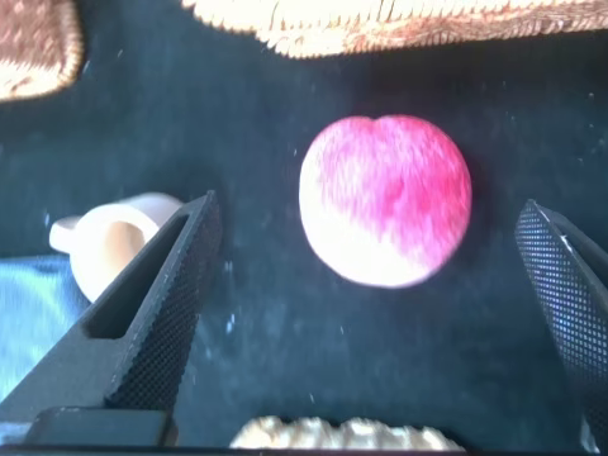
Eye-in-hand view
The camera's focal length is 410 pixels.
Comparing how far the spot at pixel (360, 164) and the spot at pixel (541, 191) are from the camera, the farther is the spot at pixel (541, 191).
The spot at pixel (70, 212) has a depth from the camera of 24cm.
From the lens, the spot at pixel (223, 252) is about 22cm away.
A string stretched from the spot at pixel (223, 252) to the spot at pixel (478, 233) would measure 13cm.
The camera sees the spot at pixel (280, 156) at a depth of 20cm.
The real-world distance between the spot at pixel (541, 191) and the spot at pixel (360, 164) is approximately 9cm.
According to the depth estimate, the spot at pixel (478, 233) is 18cm from the camera.
